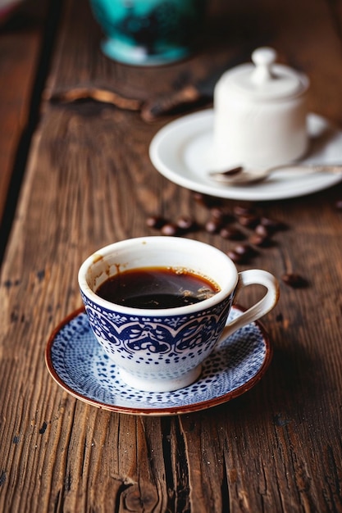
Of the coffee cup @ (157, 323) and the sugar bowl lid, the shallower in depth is the coffee cup.
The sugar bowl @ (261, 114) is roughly 7.7 cm across.
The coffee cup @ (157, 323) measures 8.7 cm across.
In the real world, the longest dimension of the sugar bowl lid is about 7.0 cm.
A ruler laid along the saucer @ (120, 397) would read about 12.4 cm.
